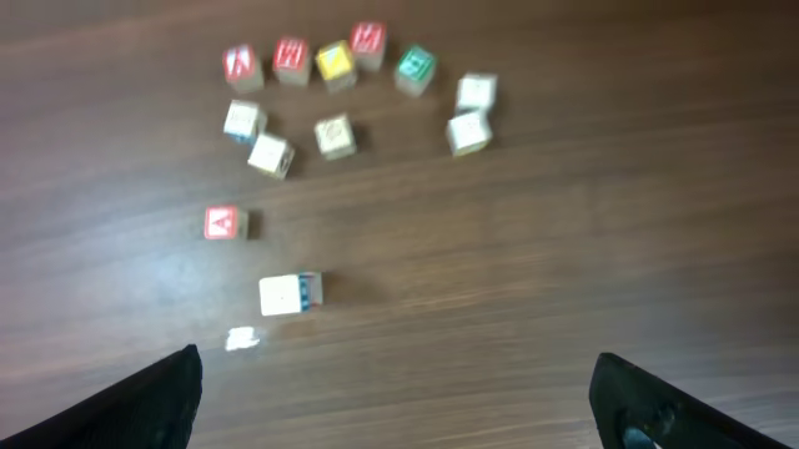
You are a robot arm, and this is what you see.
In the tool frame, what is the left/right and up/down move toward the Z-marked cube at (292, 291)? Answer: left 8.4 centimeters, down 11.4 centimeters
